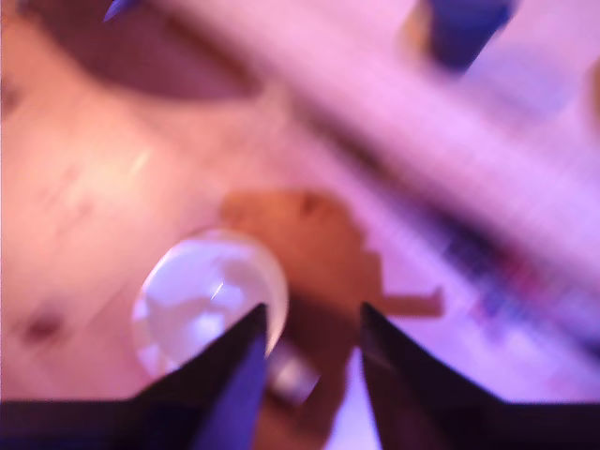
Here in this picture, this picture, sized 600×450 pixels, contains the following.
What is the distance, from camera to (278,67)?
22.1 cm

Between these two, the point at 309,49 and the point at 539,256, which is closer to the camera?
the point at 539,256

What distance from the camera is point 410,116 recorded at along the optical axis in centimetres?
20.2

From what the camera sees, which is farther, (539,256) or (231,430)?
(539,256)

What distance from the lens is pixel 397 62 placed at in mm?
211

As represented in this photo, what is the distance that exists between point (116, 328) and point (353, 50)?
0.26 meters

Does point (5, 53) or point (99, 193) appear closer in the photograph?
point (99, 193)

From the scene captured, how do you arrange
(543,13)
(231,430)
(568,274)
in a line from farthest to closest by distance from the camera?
1. (543,13)
2. (568,274)
3. (231,430)

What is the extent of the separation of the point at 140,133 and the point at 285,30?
0.672 ft

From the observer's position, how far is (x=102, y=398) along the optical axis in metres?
0.31

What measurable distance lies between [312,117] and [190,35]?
0.16 meters

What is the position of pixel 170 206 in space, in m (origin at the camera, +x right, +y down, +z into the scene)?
(-0.111, -0.015, 0.351)

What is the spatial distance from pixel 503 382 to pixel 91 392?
293 mm

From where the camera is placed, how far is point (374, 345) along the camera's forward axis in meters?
0.11

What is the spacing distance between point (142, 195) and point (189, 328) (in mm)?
154

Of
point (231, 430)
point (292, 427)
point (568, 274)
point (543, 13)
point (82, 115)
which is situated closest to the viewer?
point (231, 430)

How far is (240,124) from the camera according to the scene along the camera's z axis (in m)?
0.37

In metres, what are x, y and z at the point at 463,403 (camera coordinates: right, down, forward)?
(0.028, 0.032, 0.077)

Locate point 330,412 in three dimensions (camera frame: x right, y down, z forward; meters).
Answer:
(0.017, 0.130, 0.297)

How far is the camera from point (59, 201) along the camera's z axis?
36.1cm

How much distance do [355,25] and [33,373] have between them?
331 millimetres

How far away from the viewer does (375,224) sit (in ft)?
1.09

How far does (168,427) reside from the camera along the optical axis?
0.06 metres
